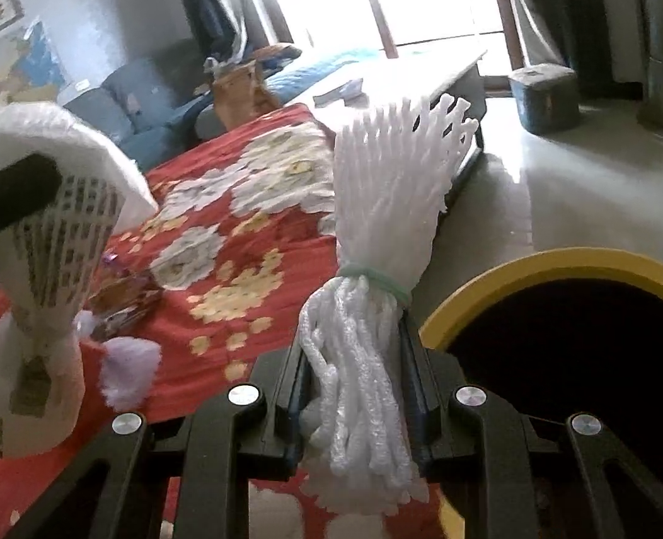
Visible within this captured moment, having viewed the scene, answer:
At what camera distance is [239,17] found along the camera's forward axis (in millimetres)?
2184

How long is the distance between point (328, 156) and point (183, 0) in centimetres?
264.2

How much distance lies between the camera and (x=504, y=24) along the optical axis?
162.1cm

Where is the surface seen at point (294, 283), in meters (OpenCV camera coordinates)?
(-0.028, 0.011, 0.297)

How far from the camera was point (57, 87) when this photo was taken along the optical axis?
6.963 ft

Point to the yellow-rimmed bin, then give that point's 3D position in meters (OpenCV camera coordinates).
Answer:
(587, 367), at (0.253, 0.107, 0.318)

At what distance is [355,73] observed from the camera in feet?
4.550

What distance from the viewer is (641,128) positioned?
1160mm

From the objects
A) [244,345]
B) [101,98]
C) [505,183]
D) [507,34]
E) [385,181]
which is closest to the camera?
[385,181]

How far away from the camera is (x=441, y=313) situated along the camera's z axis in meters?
0.303

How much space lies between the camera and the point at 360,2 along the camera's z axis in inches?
79.51

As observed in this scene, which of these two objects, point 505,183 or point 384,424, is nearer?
point 384,424

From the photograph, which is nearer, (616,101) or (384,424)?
(384,424)

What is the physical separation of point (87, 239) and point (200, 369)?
16.7 cm

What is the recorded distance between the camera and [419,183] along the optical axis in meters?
0.119

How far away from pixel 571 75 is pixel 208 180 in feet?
4.898

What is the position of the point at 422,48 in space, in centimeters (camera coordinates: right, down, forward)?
(55.4, -135.8, 205.8)

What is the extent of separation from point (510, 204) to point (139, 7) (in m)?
3.259
